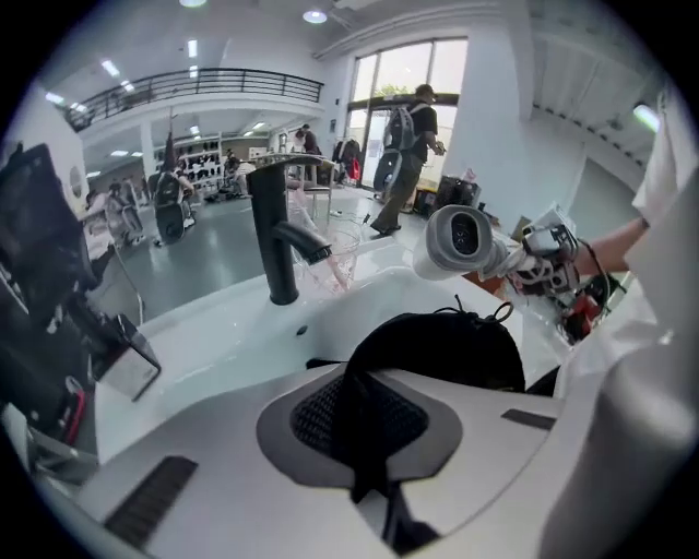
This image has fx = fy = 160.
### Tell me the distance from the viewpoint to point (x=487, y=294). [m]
Somewhere near 0.322 m.

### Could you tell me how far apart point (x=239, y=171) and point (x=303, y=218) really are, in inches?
I'd say 136.2 in.

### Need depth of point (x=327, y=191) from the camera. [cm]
I'd say 150.6 cm.

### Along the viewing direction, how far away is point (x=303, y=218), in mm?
Point (x=303, y=218) sits about 250 mm away.

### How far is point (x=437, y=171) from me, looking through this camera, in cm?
250.8 cm, roughly.

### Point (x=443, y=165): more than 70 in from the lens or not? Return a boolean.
true

